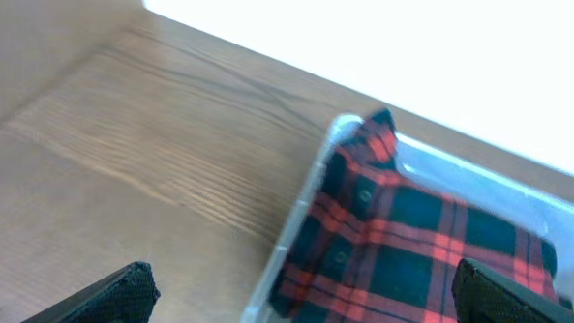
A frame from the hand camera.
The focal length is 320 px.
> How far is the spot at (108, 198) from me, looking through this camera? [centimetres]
42.5 centimetres
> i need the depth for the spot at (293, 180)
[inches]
18.8 inches
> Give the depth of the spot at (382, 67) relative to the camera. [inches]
21.7 inches
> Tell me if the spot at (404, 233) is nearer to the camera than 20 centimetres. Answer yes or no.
No
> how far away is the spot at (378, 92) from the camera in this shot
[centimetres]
59.1 centimetres
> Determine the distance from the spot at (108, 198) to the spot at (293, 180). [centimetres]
25.5 centimetres
